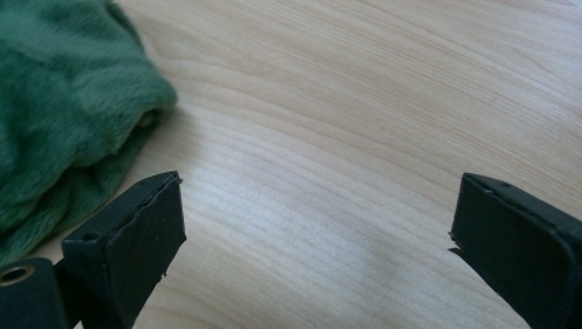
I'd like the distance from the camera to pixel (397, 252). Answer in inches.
About 5.3 in.

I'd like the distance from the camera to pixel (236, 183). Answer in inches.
About 5.8 in.

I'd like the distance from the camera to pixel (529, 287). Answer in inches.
About 2.6 in.

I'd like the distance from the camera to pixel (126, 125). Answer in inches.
About 4.9 in.

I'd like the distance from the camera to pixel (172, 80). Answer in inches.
About 6.9 in.

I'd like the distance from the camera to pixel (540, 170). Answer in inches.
About 5.8 in.

